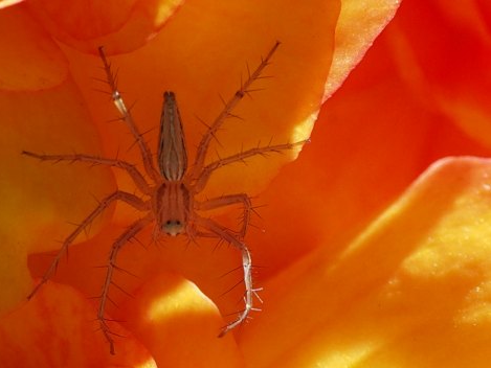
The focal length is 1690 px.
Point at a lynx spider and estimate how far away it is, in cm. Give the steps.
Pixel: (170, 188)
Opposite edges: (103, 332), (276, 42)
Apparent size = sqrt((276 - 103)^2 + (332 - 42)^2) = 338 px
Actual size ≈ 2.2 cm
Depth = focal length * actual size / apparent size = 1690 * 2.2 / 338 = 11.0 cm
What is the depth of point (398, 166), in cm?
10.6
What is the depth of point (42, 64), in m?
0.09
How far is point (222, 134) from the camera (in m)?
0.10
